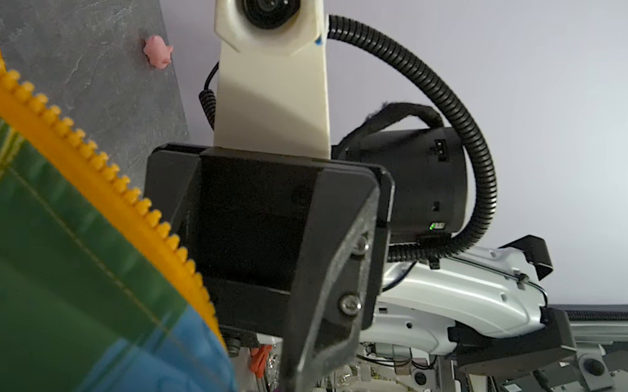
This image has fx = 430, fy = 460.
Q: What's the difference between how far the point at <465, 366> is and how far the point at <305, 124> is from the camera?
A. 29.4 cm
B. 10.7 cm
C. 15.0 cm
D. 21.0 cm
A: A
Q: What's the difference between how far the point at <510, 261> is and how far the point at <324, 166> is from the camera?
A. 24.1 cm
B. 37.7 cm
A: A
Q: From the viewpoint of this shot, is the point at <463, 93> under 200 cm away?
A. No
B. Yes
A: B
